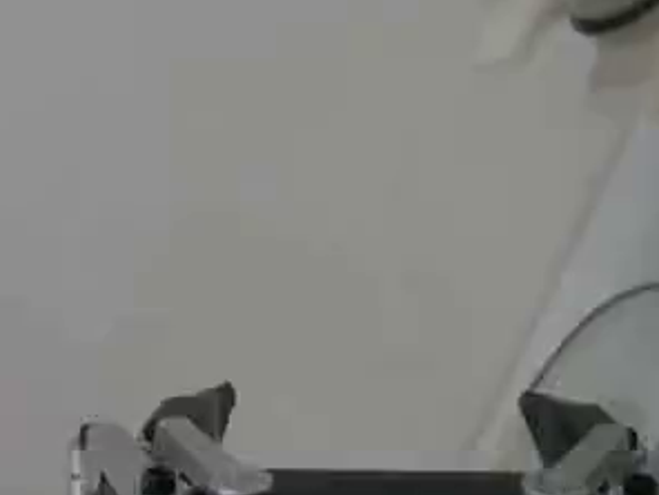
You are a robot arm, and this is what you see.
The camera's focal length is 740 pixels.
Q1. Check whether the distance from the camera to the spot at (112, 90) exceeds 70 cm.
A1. no

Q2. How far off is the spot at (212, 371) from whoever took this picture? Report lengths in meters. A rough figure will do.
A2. The camera is 0.62 m from the spot at (212, 371).

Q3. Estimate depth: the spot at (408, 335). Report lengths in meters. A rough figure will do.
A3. The camera is 0.62 m from the spot at (408, 335).

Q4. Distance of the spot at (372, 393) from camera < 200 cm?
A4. yes

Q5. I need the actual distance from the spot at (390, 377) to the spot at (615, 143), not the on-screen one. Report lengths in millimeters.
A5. Approximately 266 mm.

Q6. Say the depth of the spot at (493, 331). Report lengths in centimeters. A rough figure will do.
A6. Maybe 62 cm.

